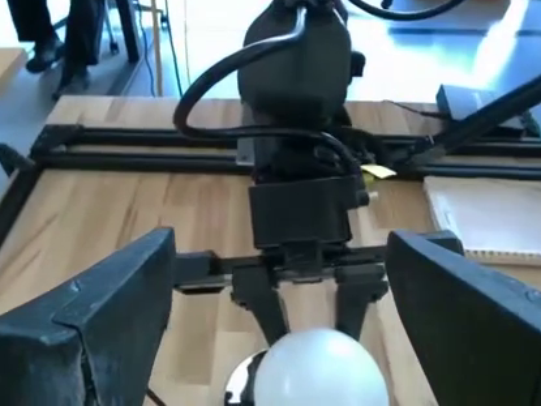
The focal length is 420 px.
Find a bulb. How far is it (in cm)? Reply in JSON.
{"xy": [318, 368], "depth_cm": 17.9}
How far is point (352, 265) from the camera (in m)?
0.258
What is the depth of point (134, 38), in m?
2.330
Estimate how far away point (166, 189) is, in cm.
56.4
